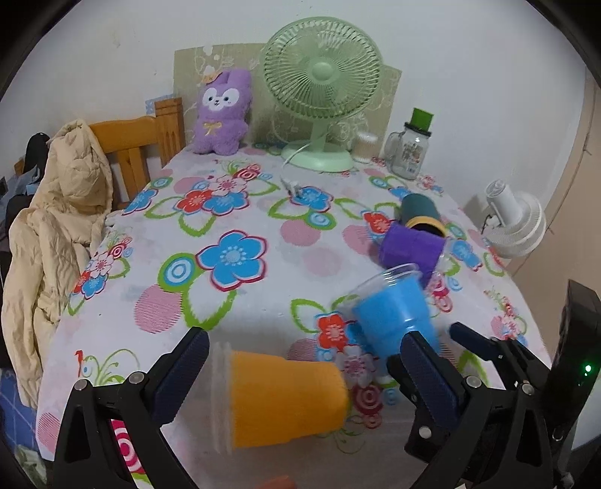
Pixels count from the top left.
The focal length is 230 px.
Report the depth value at the orange cup.
Answer: Estimated at 11.1 cm.
Give a pixel on a green desk fan, and its distance along the optical axis in centimeters.
Answer: column 322, row 90, 31.2 cm
What's the distance between the surface at column 381, row 330 and the surface at column 259, row 117?
Answer: I'd say 58.1 cm.
depth from camera for the green lid
Answer: Somewhere near 41.1 cm.
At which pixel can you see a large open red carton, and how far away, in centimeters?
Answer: I don't see a large open red carton.
At which pixel can you see the purple plush toy, and how far away, in centimeters?
Answer: column 222, row 112, 41.3 cm
